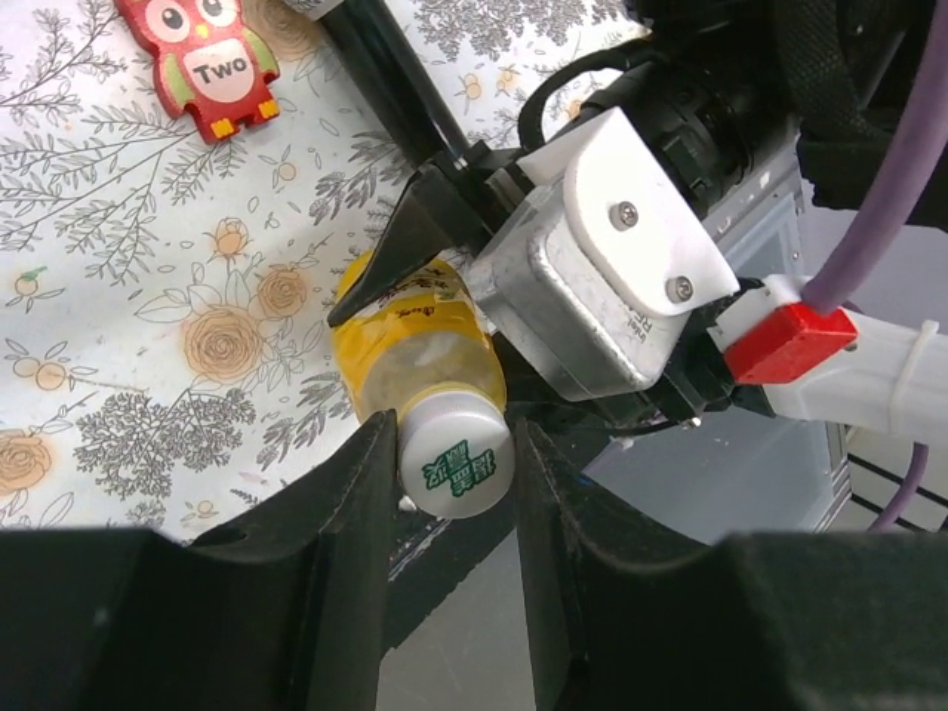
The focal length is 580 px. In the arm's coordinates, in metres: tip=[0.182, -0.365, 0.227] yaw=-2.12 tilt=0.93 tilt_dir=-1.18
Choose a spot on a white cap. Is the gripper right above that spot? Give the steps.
White cap: pixel (455, 458)
Going straight down, the gripper lands at: (457, 431)
Offset right in the image: about -0.007 m
Offset up in the image: about -0.004 m
Image right, in the arm's axes = (cos(yaw), sin(yaw)) = (cos(-2.12), sin(-2.12)) = (-0.522, -0.853)
Image up, in the arm's axes = (-sin(yaw), cos(yaw)) = (0.853, -0.522)
Move = offset right * image right + offset up * image up = -0.007 * (-0.522, -0.853) + (-0.004) * (0.853, -0.522) = (0.000, 0.008) m
Target = tip + move = (0.182, -0.365) + (0.000, 0.008) = (0.182, -0.357) m
Length of the move = sqrt(0.000^2 + 0.008^2) = 0.008 m
Lined up (within 0.02 m)? 0.008 < 0.02, so yes
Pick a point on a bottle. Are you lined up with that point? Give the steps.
Bottle: pixel (416, 356)
Going straight down, the gripper lands at: (457, 431)
Offset right in the image: about 0.012 m (as if seen from straight overhead; perspective puts the point's pixel left of the landing spot)
Offset up in the image: about 0.013 m
Image right, in the arm's axes = (cos(yaw), sin(yaw)) = (cos(-2.12), sin(-2.12)) = (-0.522, -0.853)
Image up, in the arm's axes = (-sin(yaw), cos(yaw)) = (0.853, -0.522)
Move = offset right * image right + offset up * image up = 0.012 * (-0.522, -0.853) + 0.013 * (0.853, -0.522) = (0.005, -0.017) m
Target = tip + move = (0.182, -0.365) + (0.005, -0.017) = (0.187, -0.382) m
Length of the move = sqrt(0.005^2 + (-0.017)^2) = 0.018 m
Lined up (within 0.02 m)? 0.018 < 0.02, so yes
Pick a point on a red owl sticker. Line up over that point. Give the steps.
Red owl sticker: pixel (215, 67)
Going straight down, the gripper lands at: (457, 431)
Offset right in the image: about -0.004 m
Offset up in the image: about 0.131 m
Image right, in the arm's axes = (cos(yaw), sin(yaw)) = (cos(-2.12), sin(-2.12)) = (-0.522, -0.853)
Image up, in the arm's axes = (-sin(yaw), cos(yaw)) = (0.853, -0.522)
Move = offset right * image right + offset up * image up = -0.004 * (-0.522, -0.853) + 0.131 * (0.853, -0.522) = (0.114, -0.065) m
Target = tip + move = (0.182, -0.365) + (0.114, -0.065) = (0.296, -0.430) m
Length of the move = sqrt(0.114^2 + (-0.065)^2) = 0.131 m
Lined up to begin with (within 0.02 m)? 0.131 >= 0.02, so no
